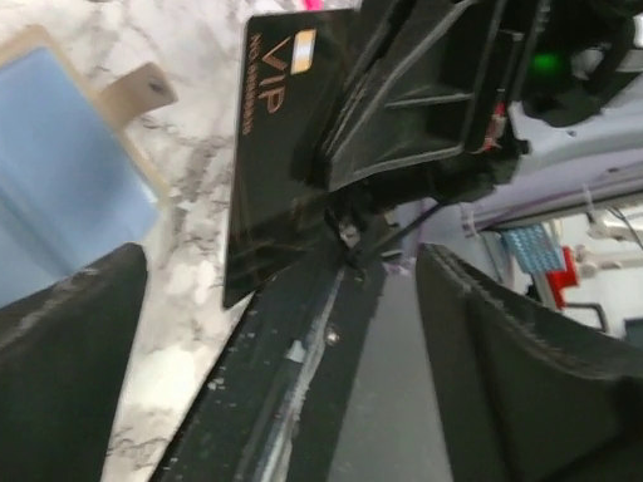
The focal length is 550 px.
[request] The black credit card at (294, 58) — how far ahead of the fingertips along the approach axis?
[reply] 3.9 centimeters from the fingertips.
